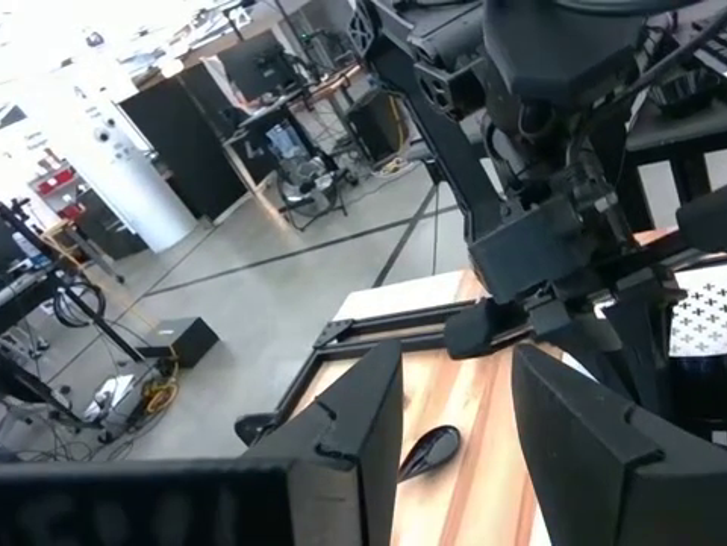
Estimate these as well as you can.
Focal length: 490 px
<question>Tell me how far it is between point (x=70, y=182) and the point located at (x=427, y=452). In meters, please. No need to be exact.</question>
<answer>About 5.7 m</answer>
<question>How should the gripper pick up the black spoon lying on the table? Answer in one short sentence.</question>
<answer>Close the jaws gently on the sides of its handle and lift it straight up.</answer>
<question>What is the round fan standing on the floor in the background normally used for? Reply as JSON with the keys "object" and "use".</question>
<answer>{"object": "fan", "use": "moving air to cool people or a room"}</answer>
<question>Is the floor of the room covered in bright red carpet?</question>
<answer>No, it's a plain grey floor.</answer>
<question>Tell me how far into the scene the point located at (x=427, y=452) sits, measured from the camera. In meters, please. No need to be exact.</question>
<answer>About 0.5 m</answer>
